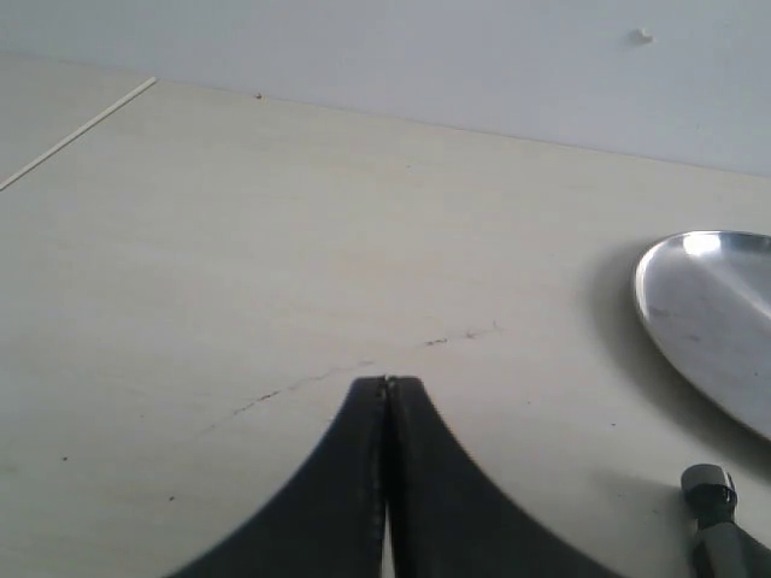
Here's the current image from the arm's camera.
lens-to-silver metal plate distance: 17.6 inches.
